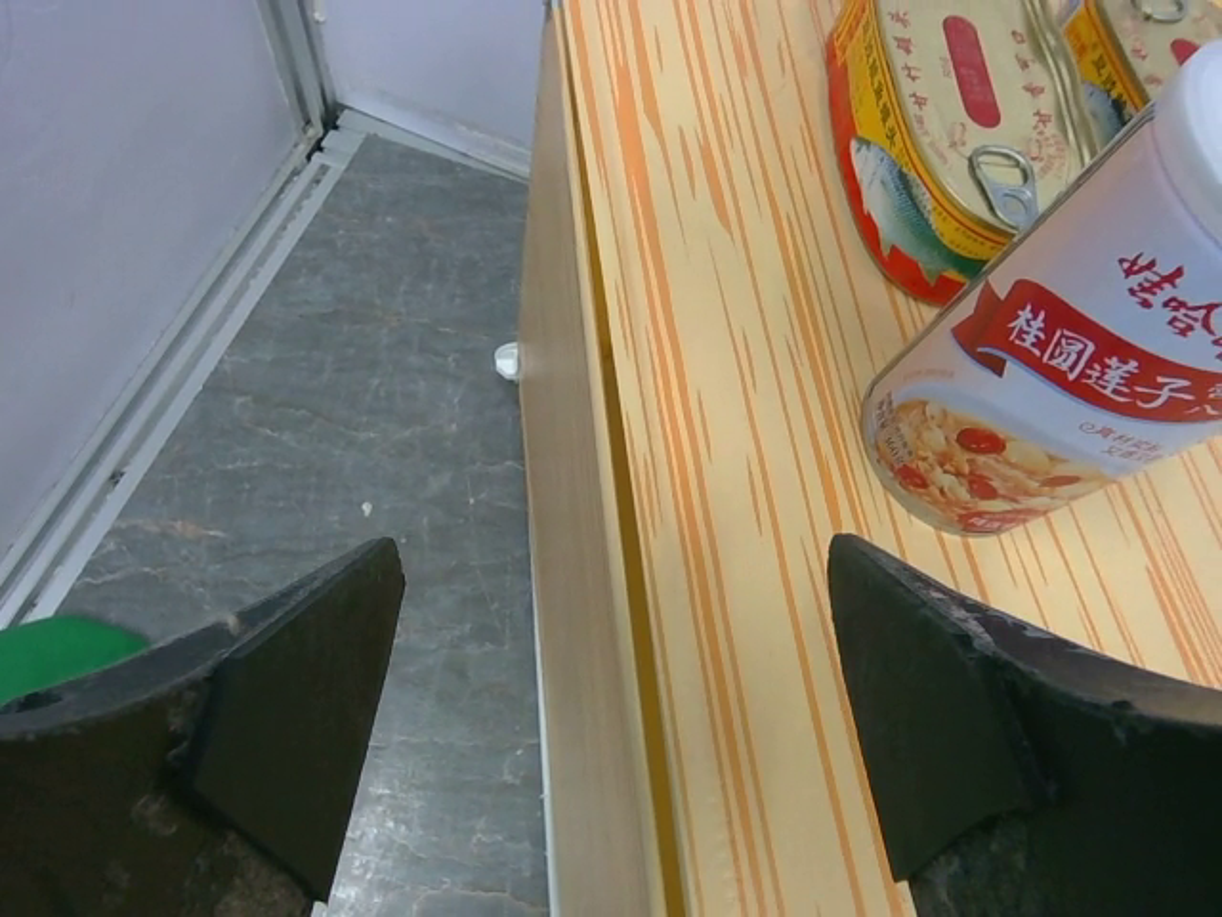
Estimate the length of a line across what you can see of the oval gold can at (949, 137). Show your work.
Real size ≈ 8.3 cm
Endpoints: (841, 167), (1081, 101)
Size in the image = √((1081 − 841)² + (167 − 101)²) = 249 px
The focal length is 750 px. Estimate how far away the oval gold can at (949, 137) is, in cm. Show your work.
Distance from the camera = focal length × real size ÷ size in the image = 750 × 8.3 ÷ 249 = 25.0 cm
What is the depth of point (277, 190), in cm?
64.0
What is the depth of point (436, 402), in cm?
55.7
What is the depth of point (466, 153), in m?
0.67
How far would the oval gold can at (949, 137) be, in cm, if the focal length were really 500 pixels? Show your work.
Distance from the camera = focal length × real size ÷ size in the image = 500 × 8.3 ÷ 249 = 16.7 cm
